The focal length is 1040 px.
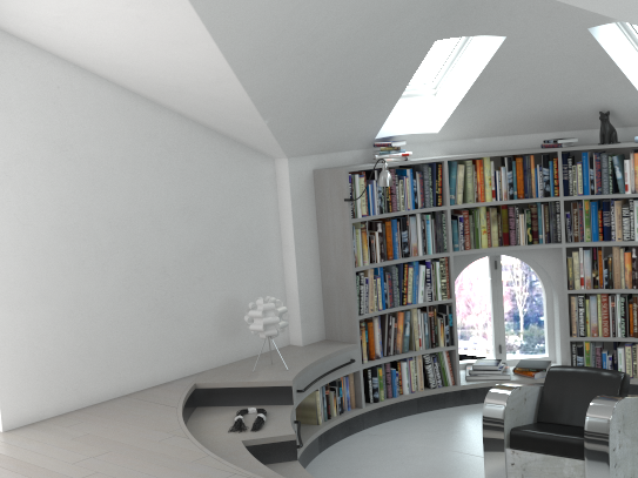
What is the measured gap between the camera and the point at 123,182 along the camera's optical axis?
699 cm

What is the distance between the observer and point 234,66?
6.19 meters

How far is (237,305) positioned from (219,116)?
1475mm

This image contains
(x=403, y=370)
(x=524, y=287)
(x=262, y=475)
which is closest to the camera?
(x=262, y=475)

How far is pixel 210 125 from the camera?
749cm

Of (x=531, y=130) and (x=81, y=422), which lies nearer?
(x=81, y=422)

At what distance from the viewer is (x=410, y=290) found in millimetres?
8442

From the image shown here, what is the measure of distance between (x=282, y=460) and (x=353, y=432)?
168 cm

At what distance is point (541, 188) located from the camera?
8588 millimetres

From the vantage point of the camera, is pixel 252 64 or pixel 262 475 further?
pixel 252 64

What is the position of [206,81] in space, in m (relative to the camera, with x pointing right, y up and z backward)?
(-0.71, 0.99, -6.53)

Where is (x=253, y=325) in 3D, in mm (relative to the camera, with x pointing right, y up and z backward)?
(-468, -617, -7365)

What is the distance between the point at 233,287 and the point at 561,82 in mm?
2951

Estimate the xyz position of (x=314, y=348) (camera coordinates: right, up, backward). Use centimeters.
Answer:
(-4, -85, -807)

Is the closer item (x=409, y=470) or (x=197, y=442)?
(x=197, y=442)

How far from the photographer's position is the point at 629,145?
828 centimetres

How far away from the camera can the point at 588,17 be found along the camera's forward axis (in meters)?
7.37

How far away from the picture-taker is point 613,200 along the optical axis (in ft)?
27.9

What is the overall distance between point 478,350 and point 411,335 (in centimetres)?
1737

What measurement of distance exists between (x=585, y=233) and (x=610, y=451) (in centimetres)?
272

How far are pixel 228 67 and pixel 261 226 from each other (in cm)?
202

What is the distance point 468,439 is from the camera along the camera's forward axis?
7.81 meters

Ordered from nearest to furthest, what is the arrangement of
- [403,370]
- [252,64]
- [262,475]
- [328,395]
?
[262,475] < [252,64] < [328,395] < [403,370]
